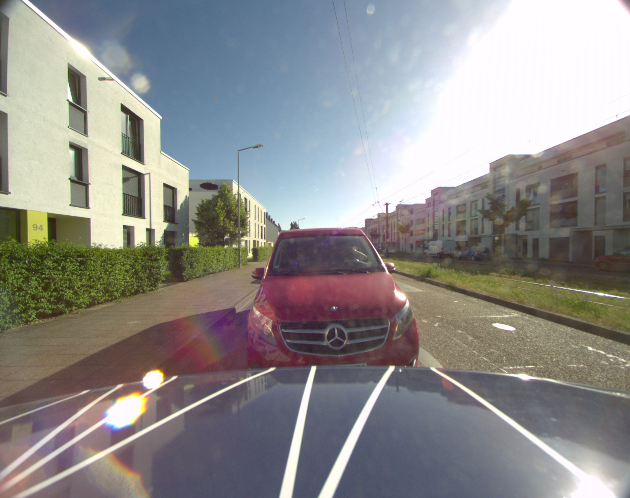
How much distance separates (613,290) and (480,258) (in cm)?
1774

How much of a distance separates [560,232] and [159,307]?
34.1m

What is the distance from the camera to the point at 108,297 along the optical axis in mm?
5966

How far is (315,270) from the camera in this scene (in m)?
5.78

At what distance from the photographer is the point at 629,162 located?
18719 millimetres

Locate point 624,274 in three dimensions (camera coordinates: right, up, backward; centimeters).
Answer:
(1801, -149, -1352)

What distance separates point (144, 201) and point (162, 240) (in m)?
2.49

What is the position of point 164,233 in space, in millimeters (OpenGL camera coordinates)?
(-9264, 933, -14249)

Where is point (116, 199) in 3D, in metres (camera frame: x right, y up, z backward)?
(-8.99, 2.22, -10.44)

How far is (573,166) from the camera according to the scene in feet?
74.1

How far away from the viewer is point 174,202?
15122 millimetres

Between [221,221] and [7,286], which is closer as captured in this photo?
[7,286]

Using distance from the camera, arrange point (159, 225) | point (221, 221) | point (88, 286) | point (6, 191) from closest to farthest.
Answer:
point (88, 286) < point (6, 191) < point (159, 225) < point (221, 221)

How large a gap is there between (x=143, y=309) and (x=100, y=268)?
141 cm

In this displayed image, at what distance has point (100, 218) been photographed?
9624 mm

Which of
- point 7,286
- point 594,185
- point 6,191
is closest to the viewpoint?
point 7,286

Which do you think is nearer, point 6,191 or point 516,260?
point 6,191

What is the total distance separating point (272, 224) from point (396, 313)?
61.3 metres

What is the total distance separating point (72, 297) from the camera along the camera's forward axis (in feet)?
16.5

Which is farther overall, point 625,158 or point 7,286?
point 625,158

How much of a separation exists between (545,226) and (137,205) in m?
36.6

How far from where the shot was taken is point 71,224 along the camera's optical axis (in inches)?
360

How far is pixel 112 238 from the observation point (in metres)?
10.2
